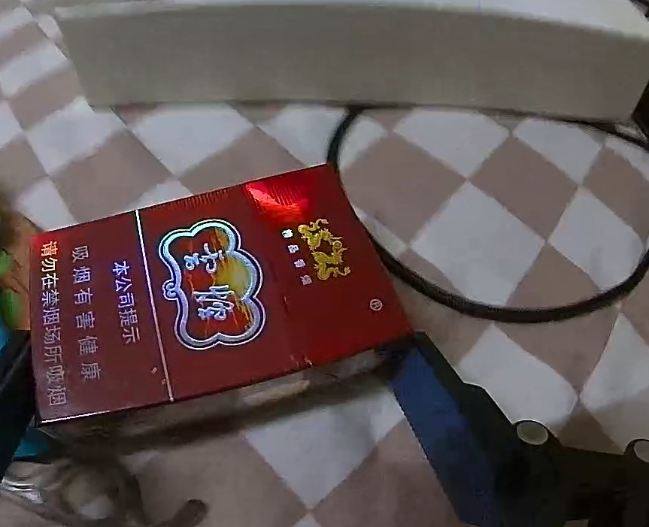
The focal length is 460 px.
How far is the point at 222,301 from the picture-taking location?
10.4 cm

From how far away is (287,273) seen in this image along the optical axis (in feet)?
0.36

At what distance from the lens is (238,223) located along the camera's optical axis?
4.55 inches

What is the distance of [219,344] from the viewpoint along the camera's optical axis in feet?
0.32

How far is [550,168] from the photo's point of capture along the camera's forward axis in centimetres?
17.8

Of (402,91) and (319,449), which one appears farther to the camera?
(402,91)

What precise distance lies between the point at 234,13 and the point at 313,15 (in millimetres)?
29

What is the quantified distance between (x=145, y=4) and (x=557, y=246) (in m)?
0.17

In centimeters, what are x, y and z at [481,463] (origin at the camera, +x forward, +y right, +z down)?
(7.6, 3.0, 3.6)

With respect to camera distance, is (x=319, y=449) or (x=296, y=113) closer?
(x=319, y=449)

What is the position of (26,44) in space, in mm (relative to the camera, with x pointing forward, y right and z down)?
(214, -175, -131)

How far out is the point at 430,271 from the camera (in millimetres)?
149

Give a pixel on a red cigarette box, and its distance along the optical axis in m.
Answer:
(218, 302), 0.103 m

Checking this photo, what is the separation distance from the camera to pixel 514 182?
0.562 ft

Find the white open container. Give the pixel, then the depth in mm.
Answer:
[331,54], 164 mm

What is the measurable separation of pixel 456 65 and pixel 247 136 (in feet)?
0.29

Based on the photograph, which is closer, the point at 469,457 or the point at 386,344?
the point at 469,457

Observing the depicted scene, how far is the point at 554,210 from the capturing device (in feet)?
0.54

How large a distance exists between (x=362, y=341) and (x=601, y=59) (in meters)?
0.16
